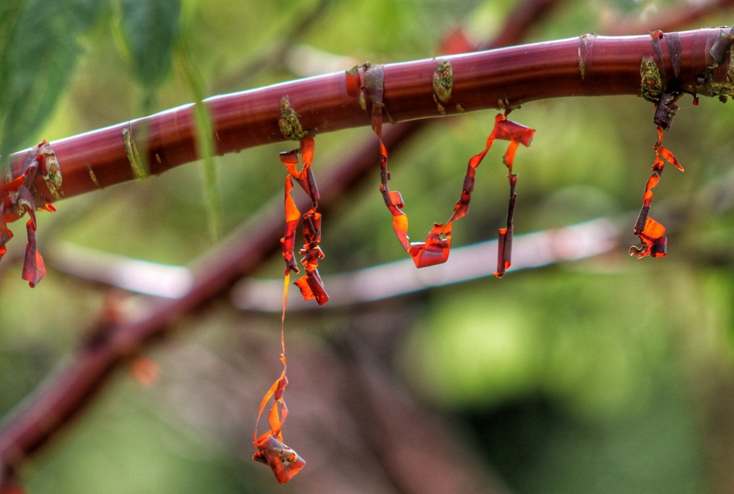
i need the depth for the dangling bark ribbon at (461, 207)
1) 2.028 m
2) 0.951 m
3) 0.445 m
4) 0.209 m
3
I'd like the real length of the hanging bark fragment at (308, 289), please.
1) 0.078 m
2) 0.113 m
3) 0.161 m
3
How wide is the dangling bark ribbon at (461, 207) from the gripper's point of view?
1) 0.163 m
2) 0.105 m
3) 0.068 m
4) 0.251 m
3
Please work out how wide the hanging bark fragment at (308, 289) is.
0.018 m
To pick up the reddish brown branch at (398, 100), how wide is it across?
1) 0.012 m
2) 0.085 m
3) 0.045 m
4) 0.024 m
4
